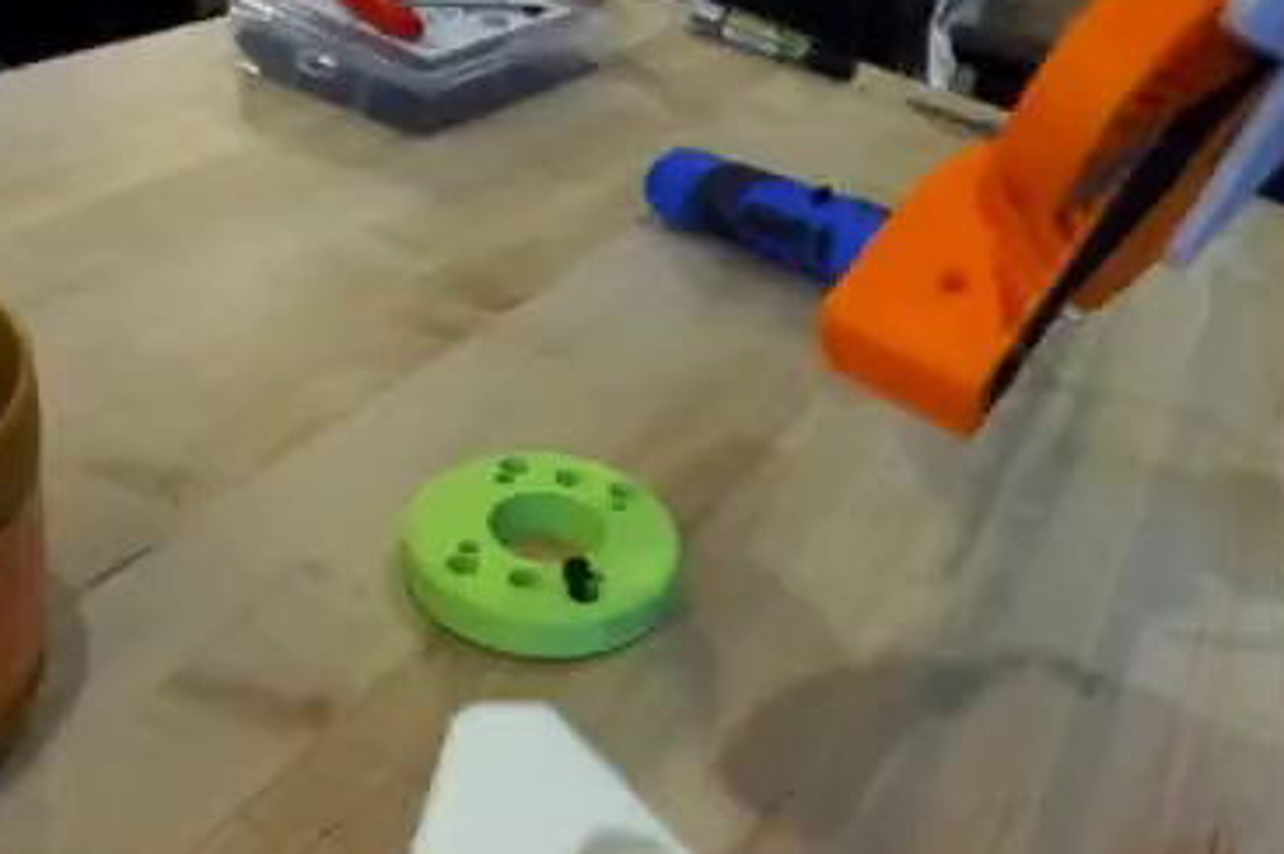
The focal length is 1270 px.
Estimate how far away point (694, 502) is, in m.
0.479
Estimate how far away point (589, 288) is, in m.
0.594
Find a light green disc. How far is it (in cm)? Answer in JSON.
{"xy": [540, 537], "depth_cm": 43.6}
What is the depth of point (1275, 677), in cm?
46.8
